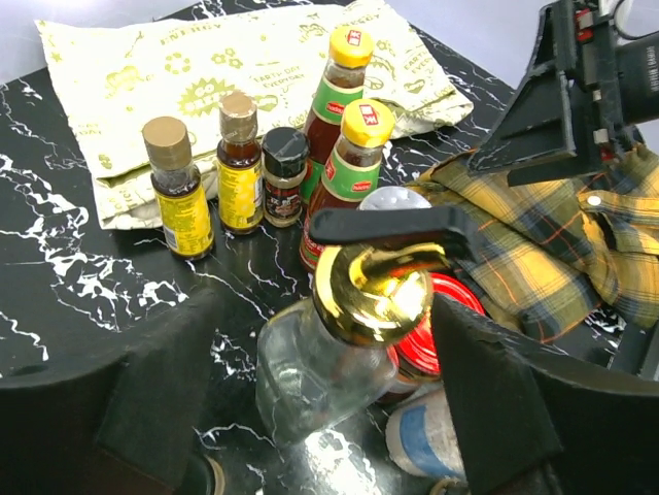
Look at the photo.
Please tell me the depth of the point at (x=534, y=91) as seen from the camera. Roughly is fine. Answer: 11 in
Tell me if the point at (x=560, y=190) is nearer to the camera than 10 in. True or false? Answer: false
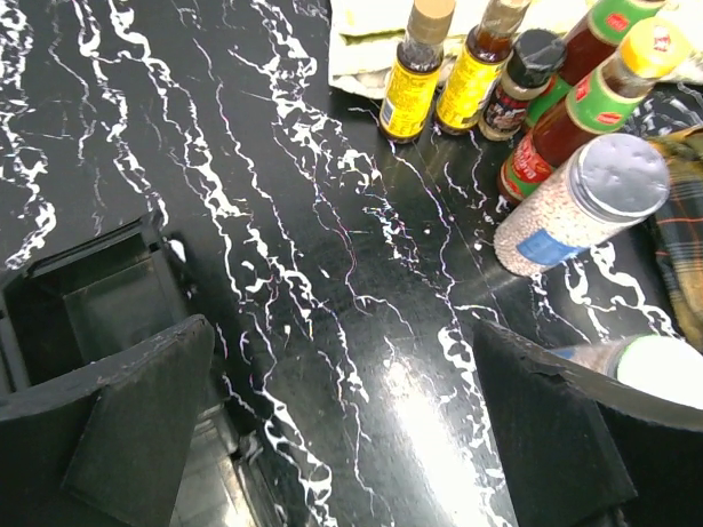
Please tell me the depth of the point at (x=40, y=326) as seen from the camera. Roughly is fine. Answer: 13 in
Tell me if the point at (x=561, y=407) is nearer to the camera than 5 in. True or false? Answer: true
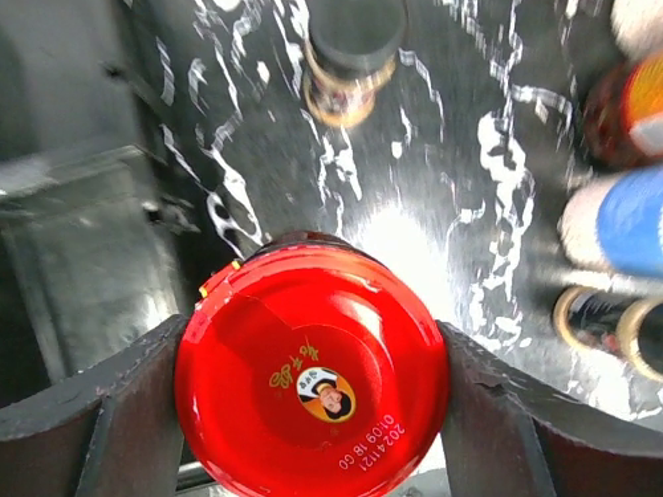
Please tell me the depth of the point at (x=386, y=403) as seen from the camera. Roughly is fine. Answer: 5 in
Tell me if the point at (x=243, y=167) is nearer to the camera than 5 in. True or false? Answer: false
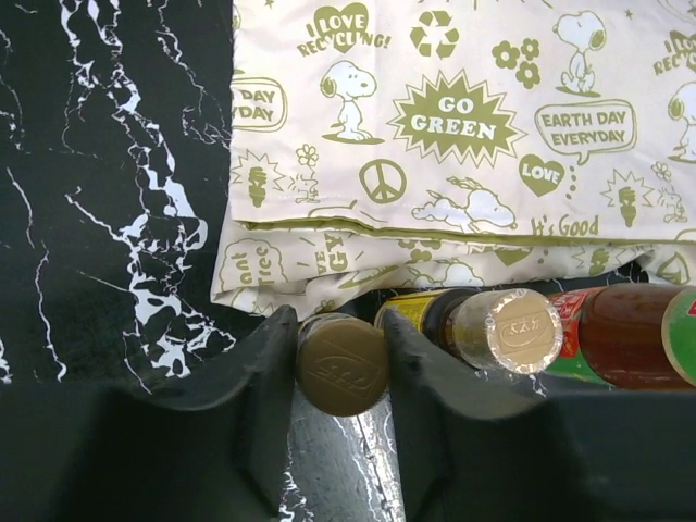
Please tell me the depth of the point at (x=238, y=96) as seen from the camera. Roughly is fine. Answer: 10 in
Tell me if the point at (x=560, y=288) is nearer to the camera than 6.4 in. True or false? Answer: false
